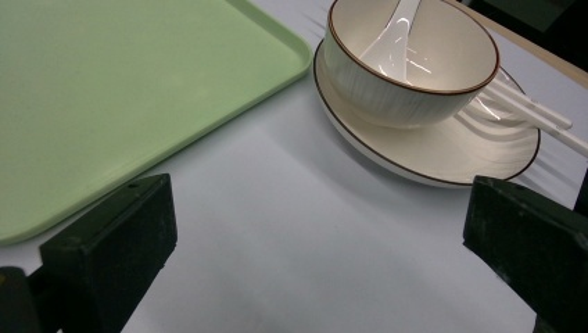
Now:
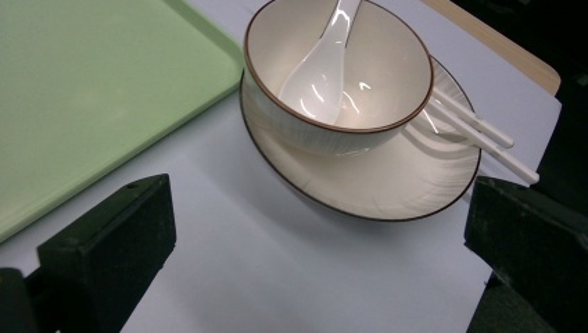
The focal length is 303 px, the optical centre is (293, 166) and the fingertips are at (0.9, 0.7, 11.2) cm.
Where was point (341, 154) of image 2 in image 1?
[413, 126]
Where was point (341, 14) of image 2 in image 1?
[402, 15]
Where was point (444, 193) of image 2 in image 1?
[503, 168]
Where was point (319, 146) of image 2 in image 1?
[398, 110]
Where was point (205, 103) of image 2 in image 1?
[277, 86]
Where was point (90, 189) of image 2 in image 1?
[181, 153]
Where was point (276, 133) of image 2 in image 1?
[352, 108]
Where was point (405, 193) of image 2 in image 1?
[466, 167]
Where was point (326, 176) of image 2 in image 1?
[394, 147]
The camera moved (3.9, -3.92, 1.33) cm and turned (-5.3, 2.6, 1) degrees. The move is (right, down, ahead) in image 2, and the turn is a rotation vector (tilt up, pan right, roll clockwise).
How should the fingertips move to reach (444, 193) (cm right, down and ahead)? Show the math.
In image 1: (503, 168)
Lens distortion: small
Corrected for the turn = (503, 168) rotated by (5.3, -2.6, -1) degrees = (484, 137)
Disparity in y = 137 - 193 = -56 px
Pixels from centre = 137 - 166 = -29 px
Depth = (focal length · move down - pixels from centre · move ahead) / disparity = (303 · (-3.92) - (-29) · 1.33) / (-56) = (-1187.76 - (-38.57)) / (-56) = -1149.19 / (-56) = 20.5 cm
Right of the camera = (x - centre x) · depth / focal length = (444 - 293) · 20.5 / 303 = 10.2 cm
Down from the camera = (y - centre y) · depth / focal length = (193 - 166) · 20.5 / 303 = 1.8 cm
From the fingertips = (right, down, depth) - fingertips = (10.2, 1.8, 20.5) - (0.9, 0.7, 11.2) = (9.3, 1.1, 9.3) cm
Between the fingers? no
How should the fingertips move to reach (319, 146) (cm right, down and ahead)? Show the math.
In image 1: (398, 110)
Lens distortion: small
Corrected for the turn = (398, 110) rotated by (5.3, -2.6, -1) degrees = (384, 80)
Disparity in y = 80 - 146 = -66 px
Pixels from centre = 80 - 166 = -86 px
Depth = (focal length · move down - pixels from centre · move ahead) / disparity = (303 · (-3.92) - (-86) · 1.33) / (-66) = (-1187.76 - (-114.38)) / (-66) = -1073.38 / (-66) = 16.3 cm
Right of the camera = (x - centre x) · depth / focal length = (319 - 293) · 16.3 / 303 = 1.4 cm
Down from the camera = (y - centre y) · depth / focal length = (146 - 166) · 16.3 / 303 = -1.1 cm
From the fingertips = (right, down, depth) - fingertips = (1.4, -1.1, 16.3) - (0.9, 0.7, 11.2) = (0.5, -1.8, 5.1) cm
Between the fingers? no
